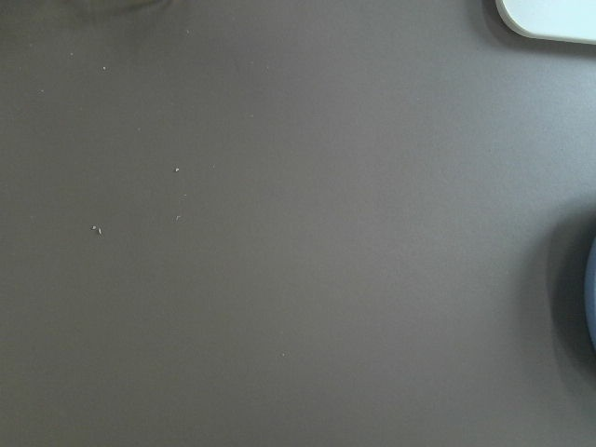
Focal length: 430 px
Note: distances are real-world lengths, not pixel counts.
The distance from the point at 483,277 to the point at 510,264 is 29mm.
The camera is separated from the point at 483,277 by 354mm.
The camera depth at the point at 25,274 is 274mm.
As the crow flies, the point at 128,170 to the point at 377,45 is 215mm.
Of the point at 510,264 and the point at 63,388, the more distant from the viewpoint is the point at 510,264.
The real-world distance between the point at 25,274 and the point at 81,316 is approximately 43mm.
Judging by eye, the point at 377,45 is 348mm from the camera.
From the lens, the point at 81,316 is about 279mm away.
